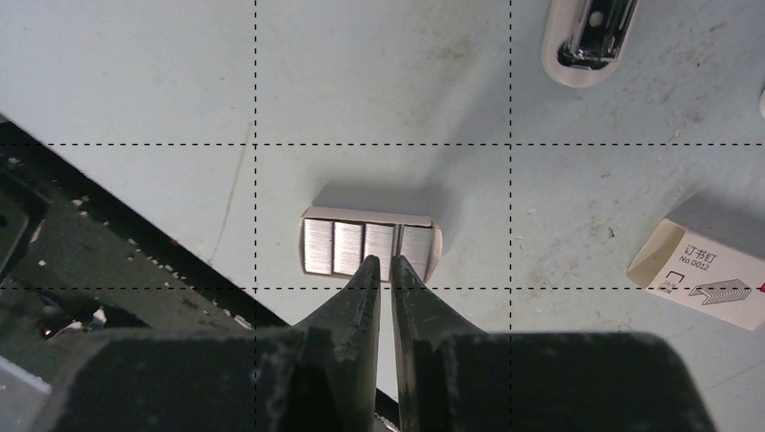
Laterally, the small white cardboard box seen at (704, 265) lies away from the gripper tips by 13.2 cm to the right.
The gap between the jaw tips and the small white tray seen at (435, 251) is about 3.1 cm.
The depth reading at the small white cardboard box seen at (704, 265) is 15.7 cm.
